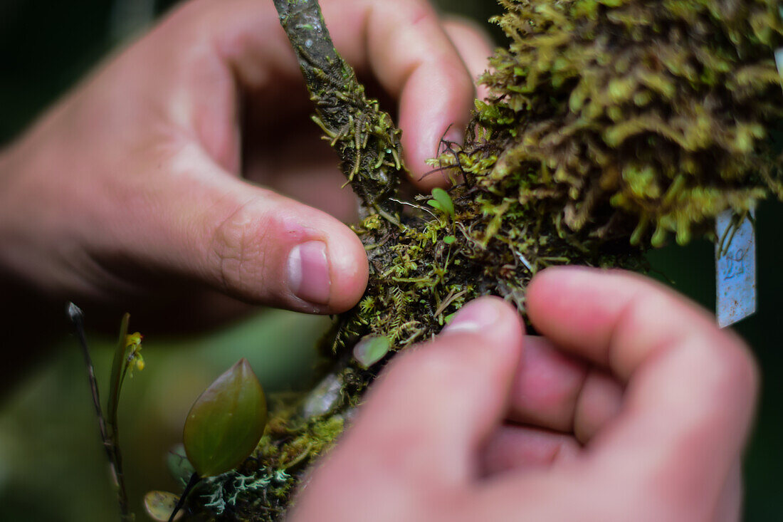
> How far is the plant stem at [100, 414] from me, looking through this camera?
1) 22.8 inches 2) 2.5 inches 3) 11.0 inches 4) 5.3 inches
4
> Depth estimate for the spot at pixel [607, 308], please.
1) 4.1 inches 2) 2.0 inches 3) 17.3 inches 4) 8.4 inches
1
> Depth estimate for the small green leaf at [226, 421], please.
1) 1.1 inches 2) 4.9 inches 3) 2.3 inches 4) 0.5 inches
2
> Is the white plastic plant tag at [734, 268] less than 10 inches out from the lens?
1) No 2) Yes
2
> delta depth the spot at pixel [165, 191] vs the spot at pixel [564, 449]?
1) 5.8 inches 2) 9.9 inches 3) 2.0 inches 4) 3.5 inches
3
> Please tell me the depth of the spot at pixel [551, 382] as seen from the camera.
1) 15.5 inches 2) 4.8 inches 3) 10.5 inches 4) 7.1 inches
2
